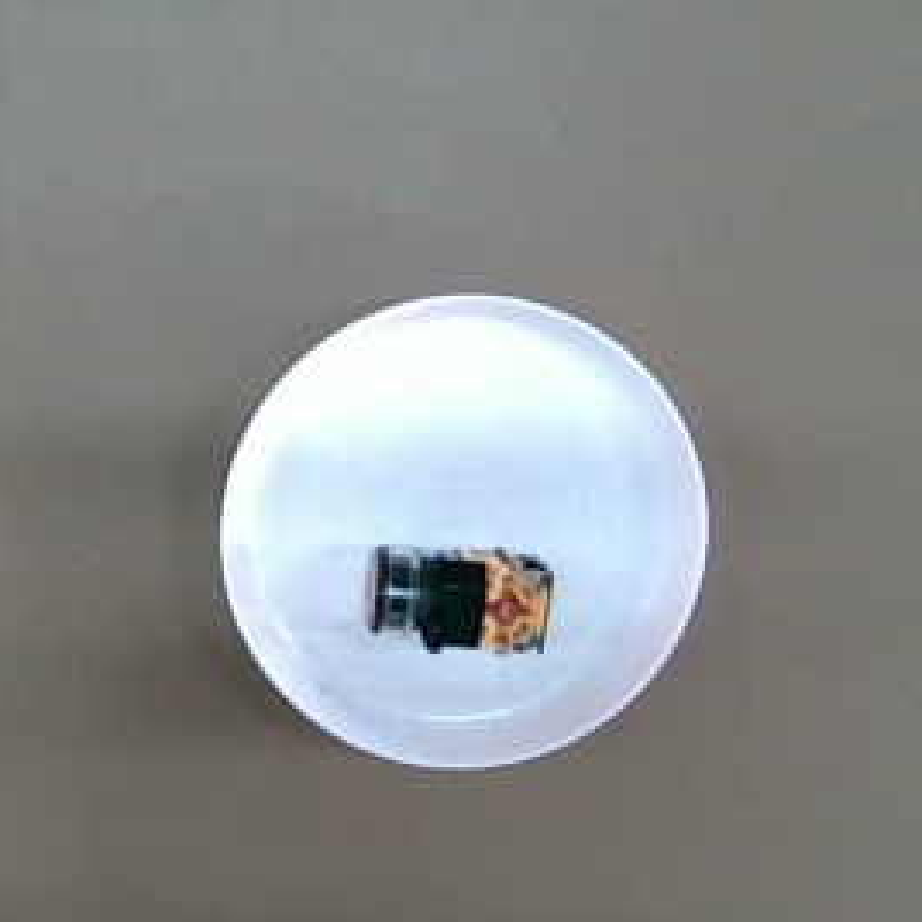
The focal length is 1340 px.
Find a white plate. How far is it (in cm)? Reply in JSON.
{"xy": [452, 421], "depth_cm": 51.2}
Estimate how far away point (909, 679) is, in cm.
53.4
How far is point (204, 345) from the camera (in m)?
0.51
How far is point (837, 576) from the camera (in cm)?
52.6
